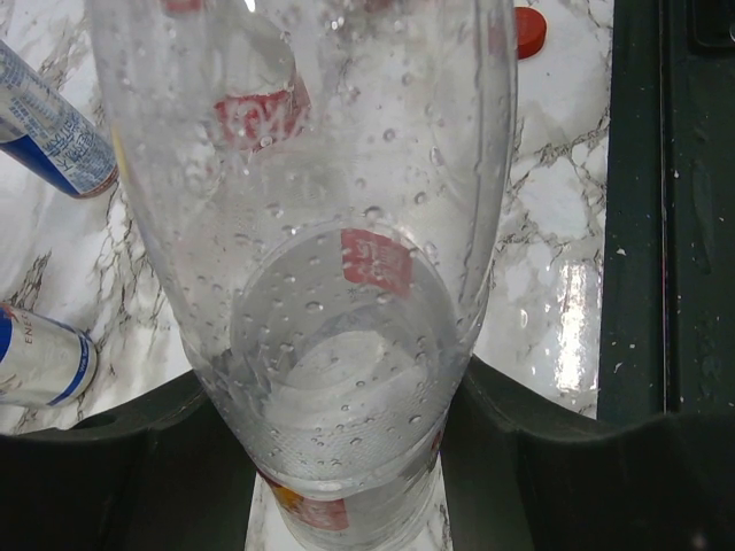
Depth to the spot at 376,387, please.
Approximately 3.3 in.

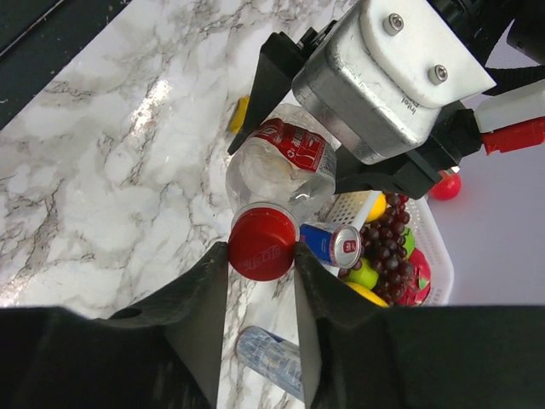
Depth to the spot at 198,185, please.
Approximately 16.3 in.

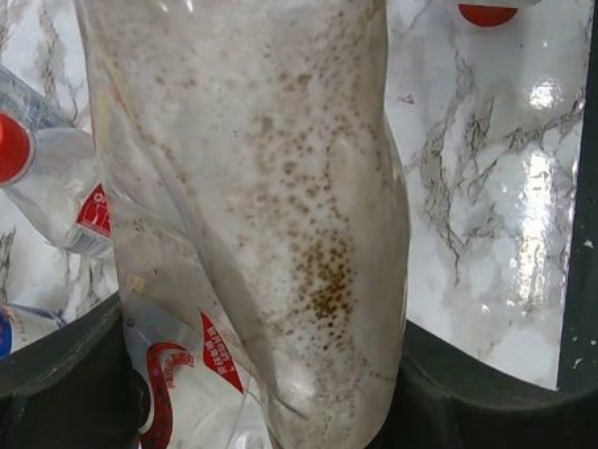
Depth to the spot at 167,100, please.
Approximately 2.4 in.

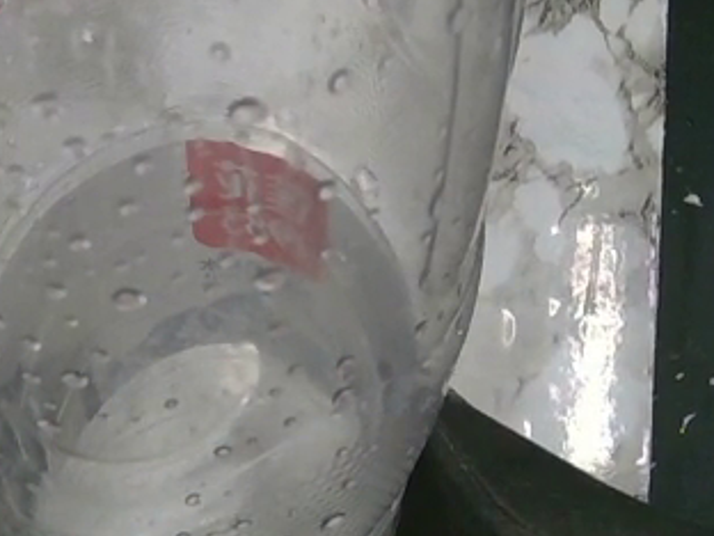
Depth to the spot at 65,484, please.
Approximately 3.2 in.

